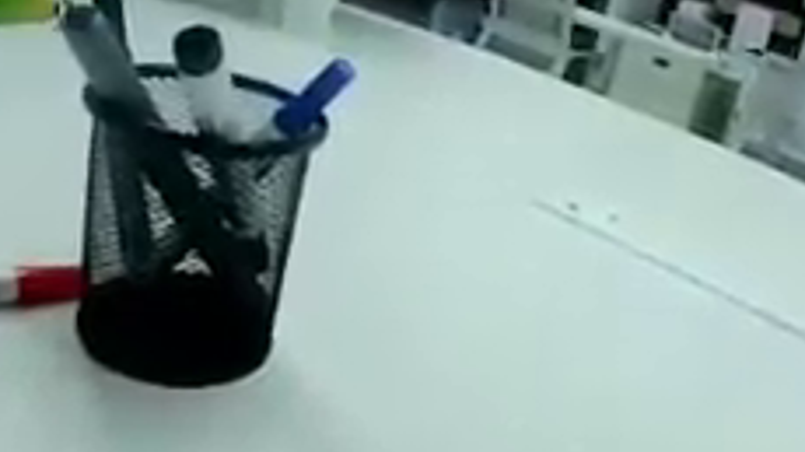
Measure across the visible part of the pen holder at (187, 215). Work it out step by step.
Physical size ~ 7.2 cm
Edges: (87, 206), (284, 255)
Apparent size = sqrt((284 - 87)**2 + (255 - 206)**2) = 203 px
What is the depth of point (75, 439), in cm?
21.8
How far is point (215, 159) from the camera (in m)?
0.222
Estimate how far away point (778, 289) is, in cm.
50.7
